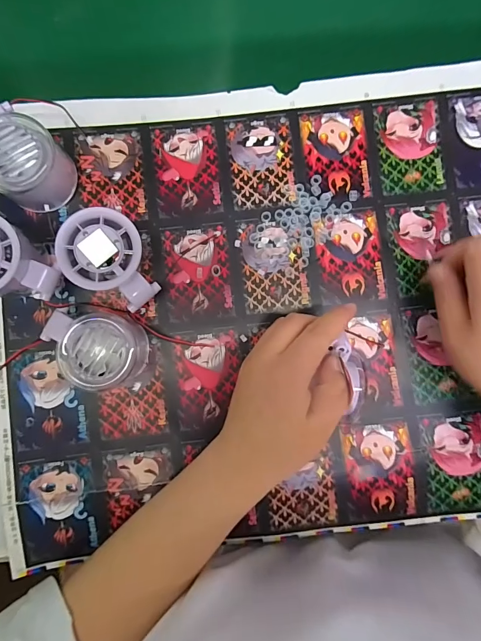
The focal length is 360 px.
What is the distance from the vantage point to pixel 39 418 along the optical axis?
0.291 metres

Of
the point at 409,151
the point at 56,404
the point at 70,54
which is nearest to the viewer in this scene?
the point at 56,404

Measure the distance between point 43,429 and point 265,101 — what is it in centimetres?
34.2

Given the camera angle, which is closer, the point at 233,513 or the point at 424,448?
the point at 233,513

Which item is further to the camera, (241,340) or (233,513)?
(241,340)

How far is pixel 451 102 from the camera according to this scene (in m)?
0.321

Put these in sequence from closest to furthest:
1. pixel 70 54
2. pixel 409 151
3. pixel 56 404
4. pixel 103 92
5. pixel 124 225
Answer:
pixel 124 225
pixel 56 404
pixel 409 151
pixel 70 54
pixel 103 92

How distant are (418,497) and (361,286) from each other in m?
0.183

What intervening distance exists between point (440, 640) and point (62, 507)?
27.0 centimetres

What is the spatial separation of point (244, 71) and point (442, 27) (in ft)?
1.089

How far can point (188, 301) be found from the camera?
30.6 cm

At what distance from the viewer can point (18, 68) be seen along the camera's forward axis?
0.502m

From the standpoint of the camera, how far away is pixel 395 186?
12.69 inches

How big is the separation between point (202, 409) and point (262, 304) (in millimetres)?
103

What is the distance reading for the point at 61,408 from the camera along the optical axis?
0.972 ft

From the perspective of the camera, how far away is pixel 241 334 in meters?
0.310

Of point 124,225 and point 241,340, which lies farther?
point 241,340

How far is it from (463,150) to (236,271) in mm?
232

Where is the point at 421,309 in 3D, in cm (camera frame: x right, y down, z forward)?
(15.5, -1.1, 31.6)

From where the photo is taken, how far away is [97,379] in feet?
0.813

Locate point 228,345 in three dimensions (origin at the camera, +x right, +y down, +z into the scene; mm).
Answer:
(-11, 21, 309)

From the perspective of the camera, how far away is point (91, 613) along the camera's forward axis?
24.5 cm

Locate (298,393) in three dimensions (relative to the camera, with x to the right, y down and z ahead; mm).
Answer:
(36, 46, 231)
